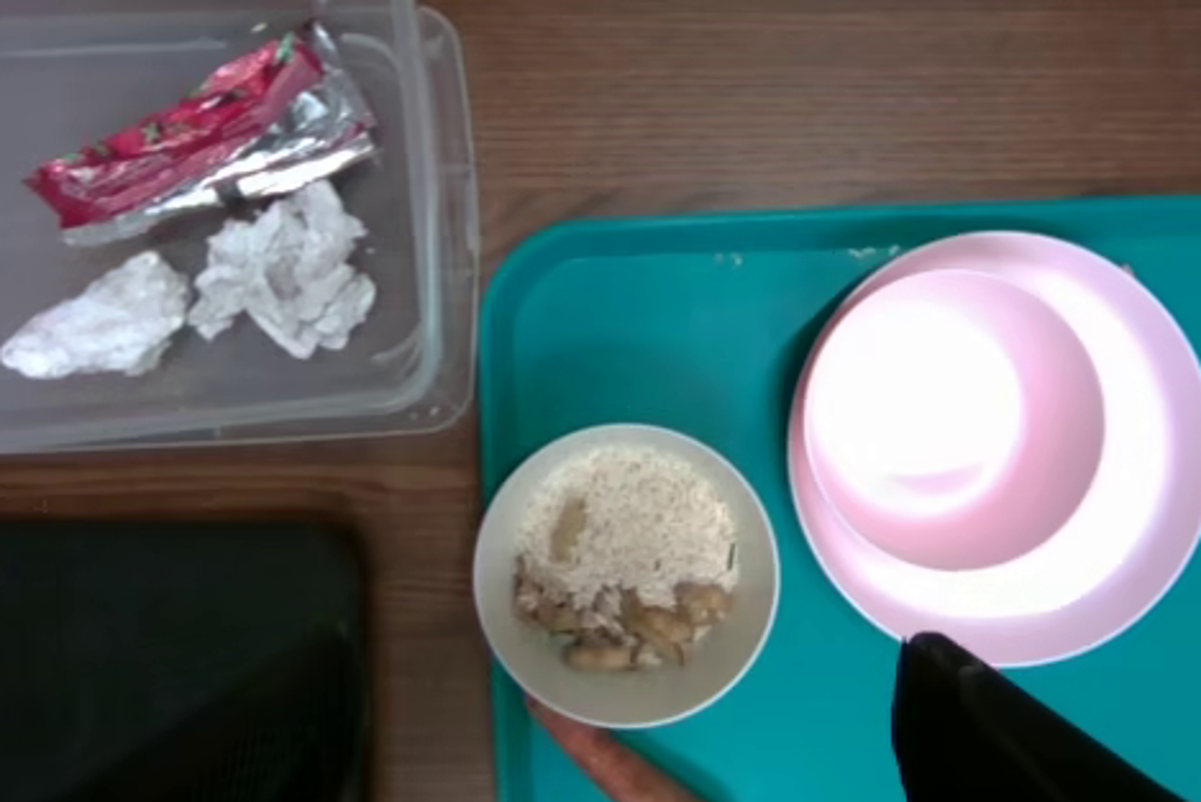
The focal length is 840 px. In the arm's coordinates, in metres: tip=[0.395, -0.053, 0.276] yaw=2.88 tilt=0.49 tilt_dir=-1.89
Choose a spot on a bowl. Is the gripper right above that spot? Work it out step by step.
Bowl: at (644, 698)
Spot straight below the gripper: (612, 471)
Error right in the picture ≈ 0.013 m
Error up in the picture ≈ -0.091 m
Picture right, in the arm's axes = (cos(yaw), sin(yaw)) = (cos(2.88), sin(2.88)) = (-0.966, 0.259)
Picture up, in the arm's axes = (-sin(yaw), cos(yaw)) = (-0.259, -0.966)
Move = error right × picture right + error up × picture up = 0.013 × (-0.966, 0.259) + (-0.091) × (-0.259, -0.966) = (0.011, 0.091) m
New position = tip + move = (0.395, -0.053) + (0.011, 0.091) = (0.406, 0.038) m
Distance to move = √(0.011² + 0.091²) = 0.092 m
Lined up (within 0.02 m)? 0.092 ≥ 0.02, so no
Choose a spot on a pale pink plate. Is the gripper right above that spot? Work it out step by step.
Pale pink plate: at (1030, 611)
Spot straight below the gripper: (612, 471)
Error right in the picture ≈ 0.185 m
Error up in the picture ≈ -0.062 m
Picture right, in the arm's axes = (cos(yaw), sin(yaw)) = (cos(2.88), sin(2.88)) = (-0.966, 0.259)
Picture up, in the arm's axes = (-sin(yaw), cos(yaw)) = (-0.259, -0.966)
Move = error right × picture right + error up × picture up = 0.185 × (-0.966, 0.259) + (-0.062) × (-0.259, -0.966) = (-0.163, 0.108) m
New position = tip + move = (0.395, -0.053) + (-0.163, 0.108) = (0.232, 0.055) m
Distance to move = √((-0.163)² + 0.108²) = 0.196 m
Lined up (within 0.02 m)? 0.196 ≥ 0.02, so no
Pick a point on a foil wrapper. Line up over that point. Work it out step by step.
Foil wrapper: at (267, 129)
Spot straight below the gripper: (612, 471)
Error right in the picture ≈ -0.141 m
Error up in the picture ≈ 0.139 m
Picture right, in the arm's axes = (cos(yaw), sin(yaw)) = (cos(2.88), sin(2.88)) = (-0.966, 0.259)
Picture up, in the arm's axes = (-sin(yaw), cos(yaw)) = (-0.259, -0.966)
Move = error right × picture right + error up × picture up = -0.141 × (-0.966, 0.259) + 0.139 × (-0.259, -0.966) = (0.100, -0.171) m
New position = tip + move = (0.395, -0.053) + (0.100, -0.171) = (0.495, -0.224) m
Distance to move = √(0.100² + (-0.171)²) = 0.198 m
Lined up to begin with (within 0.02 m)? 0.198 ≥ 0.02, so no
